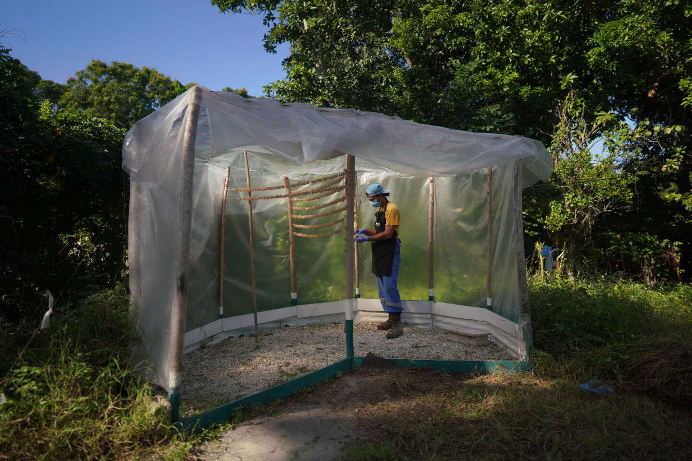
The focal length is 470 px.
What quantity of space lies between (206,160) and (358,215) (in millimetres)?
2160

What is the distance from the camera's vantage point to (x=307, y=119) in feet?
11.0

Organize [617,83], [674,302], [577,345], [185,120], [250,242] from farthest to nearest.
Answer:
[617,83], [674,302], [250,242], [577,345], [185,120]

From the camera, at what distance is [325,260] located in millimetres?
5922

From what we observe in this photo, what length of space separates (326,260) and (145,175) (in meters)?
3.10

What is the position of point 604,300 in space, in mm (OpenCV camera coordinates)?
(2534, 689, 4559)

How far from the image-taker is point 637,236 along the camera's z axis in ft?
26.6

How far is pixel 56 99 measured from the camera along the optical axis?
1927 cm

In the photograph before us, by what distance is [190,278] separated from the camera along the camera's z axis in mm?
4379

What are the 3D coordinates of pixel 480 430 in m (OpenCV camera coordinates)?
(0.79, 1.18, 2.73)

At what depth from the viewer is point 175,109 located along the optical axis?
3004 millimetres

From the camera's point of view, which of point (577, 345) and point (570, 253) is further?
point (570, 253)

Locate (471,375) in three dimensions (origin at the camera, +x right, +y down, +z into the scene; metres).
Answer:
(1.01, 1.16, 3.74)

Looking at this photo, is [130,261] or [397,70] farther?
[397,70]

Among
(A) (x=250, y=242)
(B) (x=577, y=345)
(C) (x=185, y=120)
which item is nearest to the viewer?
(C) (x=185, y=120)

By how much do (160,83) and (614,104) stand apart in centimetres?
2138

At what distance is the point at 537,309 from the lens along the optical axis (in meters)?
4.42

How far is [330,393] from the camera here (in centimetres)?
343

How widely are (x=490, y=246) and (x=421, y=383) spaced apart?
6.20 feet

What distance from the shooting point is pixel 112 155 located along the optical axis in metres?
4.82

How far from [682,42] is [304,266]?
21.6ft

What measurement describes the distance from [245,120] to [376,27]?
763 cm

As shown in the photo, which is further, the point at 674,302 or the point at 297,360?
the point at 674,302
